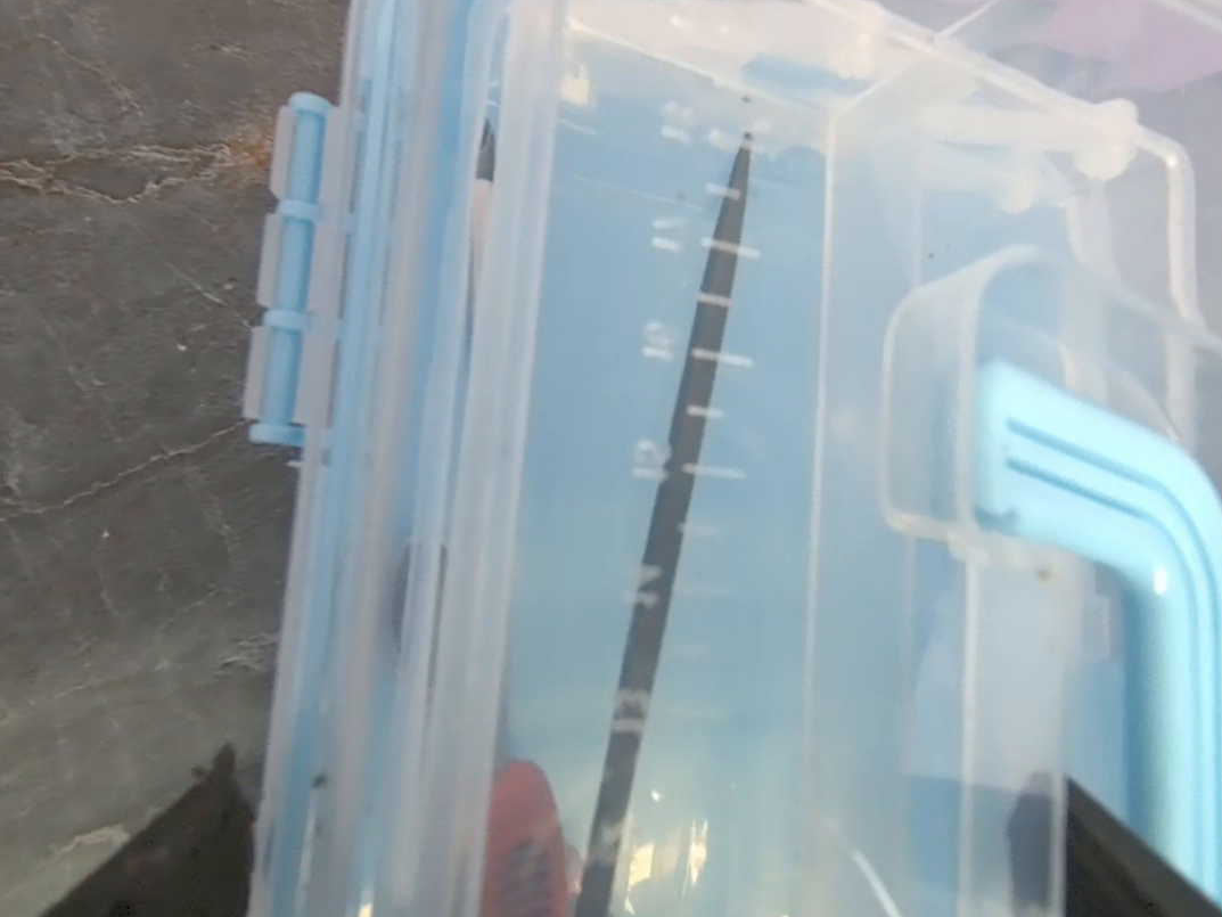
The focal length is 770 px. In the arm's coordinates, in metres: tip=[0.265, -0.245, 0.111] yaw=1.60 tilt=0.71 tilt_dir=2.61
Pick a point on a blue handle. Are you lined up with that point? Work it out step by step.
Blue handle: pixel (1083, 481)
Where the gripper would land, going straight down: (439, 662)
Error right in the image ≈ 0.036 m
Error up in the image ≈ 0.039 m
Image right, in the arm's axes = (cos(yaw), sin(yaw)) = (cos(1.60), sin(1.60)) = (-0.029, 1.000)
Image up, in the arm's axes = (-sin(yaw), cos(yaw)) = (-1.000, -0.029)
Move = error right × image right + error up × image up = 0.036 × (-0.029, 1.000) + 0.039 × (-1.000, -0.029) = (-0.040, 0.035) m
Goal = tip + move = (0.265, -0.245) + (-0.040, 0.035) = (0.225, -0.210) m
Length of the move = √((-0.040)² + 0.035²) = 0.053 m
Lined up (within 0.02 m)? 0.053 ≥ 0.02, so no
